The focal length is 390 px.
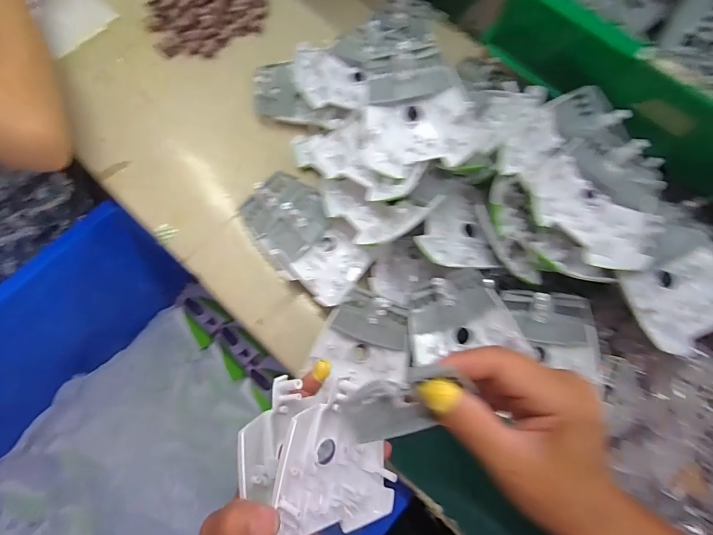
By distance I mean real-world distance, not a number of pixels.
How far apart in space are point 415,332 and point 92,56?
482mm

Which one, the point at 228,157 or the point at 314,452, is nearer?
the point at 314,452

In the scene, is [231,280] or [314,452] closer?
[314,452]

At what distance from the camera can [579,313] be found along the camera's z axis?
338 mm

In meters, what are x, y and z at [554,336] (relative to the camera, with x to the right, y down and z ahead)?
(0.175, 0.061, 0.346)

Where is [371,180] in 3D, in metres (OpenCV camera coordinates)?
(0.014, -0.078, 0.352)

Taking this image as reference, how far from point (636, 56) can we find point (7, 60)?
21.12 inches

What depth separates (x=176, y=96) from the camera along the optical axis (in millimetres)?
466

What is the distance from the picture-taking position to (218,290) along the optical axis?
40.1cm

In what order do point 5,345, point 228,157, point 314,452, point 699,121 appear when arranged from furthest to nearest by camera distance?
point 5,345
point 228,157
point 699,121
point 314,452

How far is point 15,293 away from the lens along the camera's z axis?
45.5 cm

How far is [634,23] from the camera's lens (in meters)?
0.343

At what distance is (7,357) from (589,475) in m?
0.655

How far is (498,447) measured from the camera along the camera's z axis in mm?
202

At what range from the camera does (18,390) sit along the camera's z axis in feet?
1.900

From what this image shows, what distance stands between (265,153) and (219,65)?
0.135 meters

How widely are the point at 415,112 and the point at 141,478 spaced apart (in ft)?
2.287

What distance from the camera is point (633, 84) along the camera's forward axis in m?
0.306

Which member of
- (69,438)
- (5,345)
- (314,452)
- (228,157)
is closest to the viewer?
(314,452)

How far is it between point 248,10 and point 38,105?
0.267m

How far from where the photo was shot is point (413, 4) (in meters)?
0.487

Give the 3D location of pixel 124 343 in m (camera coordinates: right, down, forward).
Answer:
(-0.392, 0.129, 0.664)
